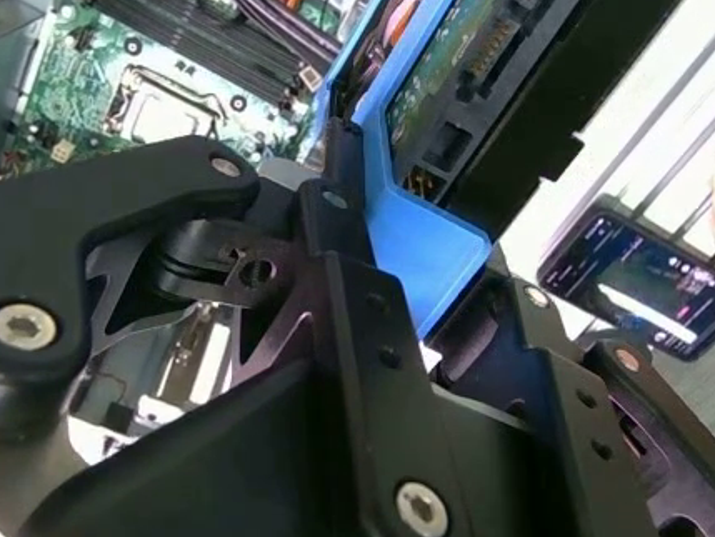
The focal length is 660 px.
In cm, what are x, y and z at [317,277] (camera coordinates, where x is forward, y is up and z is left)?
(9.4, -0.1, 0.6)

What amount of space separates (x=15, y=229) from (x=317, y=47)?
0.287m

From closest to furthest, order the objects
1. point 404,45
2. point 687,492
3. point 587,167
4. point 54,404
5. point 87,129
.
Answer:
point 54,404 < point 687,492 < point 404,45 < point 87,129 < point 587,167

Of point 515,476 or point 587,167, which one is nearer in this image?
point 515,476

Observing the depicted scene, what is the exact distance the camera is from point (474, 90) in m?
0.120

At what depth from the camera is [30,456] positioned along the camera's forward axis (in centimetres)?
6.7

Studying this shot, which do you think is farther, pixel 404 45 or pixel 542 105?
pixel 404 45

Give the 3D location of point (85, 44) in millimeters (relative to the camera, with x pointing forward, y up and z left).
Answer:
(408, 143, 173)

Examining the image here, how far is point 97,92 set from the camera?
0.426m

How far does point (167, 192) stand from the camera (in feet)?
0.314

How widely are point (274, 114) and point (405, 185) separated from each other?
0.319m

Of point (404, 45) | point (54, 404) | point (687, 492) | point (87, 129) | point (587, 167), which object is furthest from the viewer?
point (587, 167)

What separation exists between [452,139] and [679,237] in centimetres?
43.6

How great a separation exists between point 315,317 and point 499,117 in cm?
5.5

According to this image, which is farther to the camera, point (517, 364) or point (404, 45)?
point (404, 45)

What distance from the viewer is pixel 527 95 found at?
117 mm

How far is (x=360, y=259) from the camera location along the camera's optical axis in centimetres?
10.5

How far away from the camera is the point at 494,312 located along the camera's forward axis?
0.127m

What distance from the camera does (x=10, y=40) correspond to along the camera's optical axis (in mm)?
378

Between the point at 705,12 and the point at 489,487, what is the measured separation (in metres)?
0.432

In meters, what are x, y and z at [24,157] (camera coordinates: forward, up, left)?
(0.452, 0.077, 0.233)

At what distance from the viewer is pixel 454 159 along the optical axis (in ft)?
0.412

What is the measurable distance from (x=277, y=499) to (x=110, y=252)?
1.73 inches
